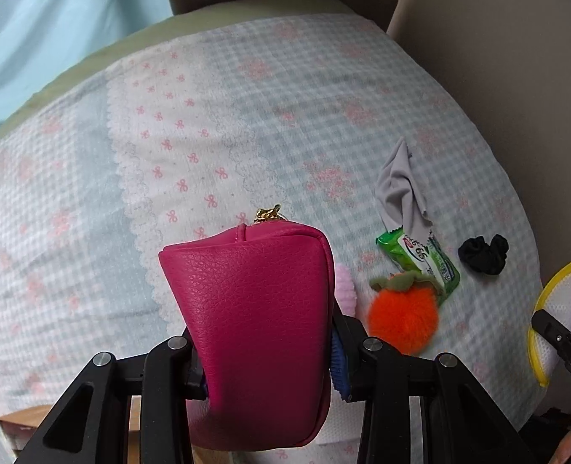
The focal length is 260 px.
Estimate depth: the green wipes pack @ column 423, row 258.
25 cm
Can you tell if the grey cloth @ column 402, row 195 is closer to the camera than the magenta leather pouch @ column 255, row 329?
no
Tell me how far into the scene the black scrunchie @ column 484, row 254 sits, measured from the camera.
26 cm
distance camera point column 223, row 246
8 cm
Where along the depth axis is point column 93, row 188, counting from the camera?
27 cm
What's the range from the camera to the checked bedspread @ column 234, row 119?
31 cm
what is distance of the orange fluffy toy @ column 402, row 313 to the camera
21 cm
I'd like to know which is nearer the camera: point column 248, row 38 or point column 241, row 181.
point column 241, row 181
